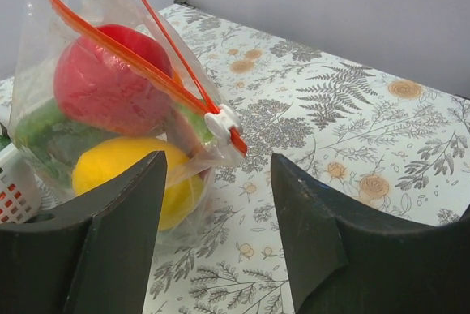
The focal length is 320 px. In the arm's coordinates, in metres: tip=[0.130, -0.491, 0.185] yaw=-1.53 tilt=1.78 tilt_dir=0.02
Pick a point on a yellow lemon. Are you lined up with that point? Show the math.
Yellow lemon: at (107, 160)
Going straight down, the gripper lands at: (240, 306)
Offset right in the picture ≈ -0.079 m
Offset up in the picture ≈ 0.044 m
Picture right, in the arm's axes = (cos(yaw), sin(yaw)) = (cos(-1.53), sin(-1.53)) = (0.041, -0.999)
Picture up, in the arm's axes = (-sin(yaw), cos(yaw)) = (0.999, 0.041)
Move = offset right × picture right + offset up × picture up = -0.079 × (0.041, -0.999) + 0.044 × (0.999, 0.041) = (0.041, 0.081) m
New position = tip + move = (0.130, -0.491) + (0.041, 0.081) = (0.171, -0.410) m
Distance to move = √(0.041² + 0.081²) = 0.091 m
Lined up (within 0.02 m)? 0.091 ≥ 0.02, so no
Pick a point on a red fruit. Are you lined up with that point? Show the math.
Red fruit: at (100, 92)
Going straight down, the gripper lands at: (240, 306)
Offset right in the picture ≈ -0.075 m
Offset up in the picture ≈ 0.063 m
Picture right, in the arm's axes = (cos(yaw), sin(yaw)) = (cos(-1.53), sin(-1.53)) = (0.041, -0.999)
Picture up, in the arm's axes = (-sin(yaw), cos(yaw)) = (0.999, 0.041)
Move = offset right × picture right + offset up × picture up = -0.075 × (0.041, -0.999) + 0.063 × (0.999, 0.041) = (0.060, 0.078) m
New position = tip + move = (0.130, -0.491) + (0.060, 0.078) = (0.190, -0.413) m
Distance to move = √(0.060² + 0.078²) = 0.098 m
Lined up (within 0.02 m)? 0.098 ≥ 0.02, so no
